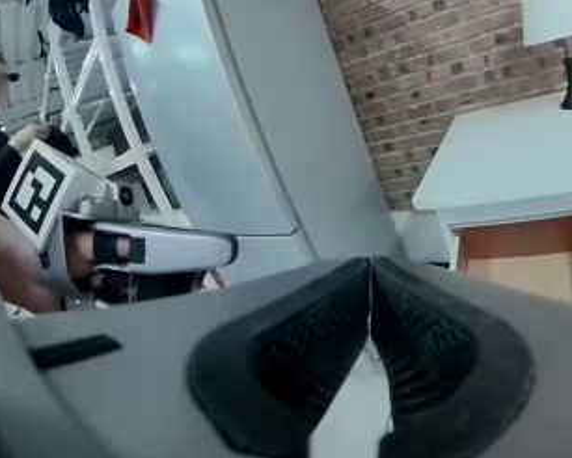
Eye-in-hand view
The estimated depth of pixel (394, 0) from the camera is 28 inches.
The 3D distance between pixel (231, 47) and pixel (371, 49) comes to 23 inches.
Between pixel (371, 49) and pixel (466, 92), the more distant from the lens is pixel (371, 49).
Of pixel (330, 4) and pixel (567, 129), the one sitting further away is pixel (330, 4).
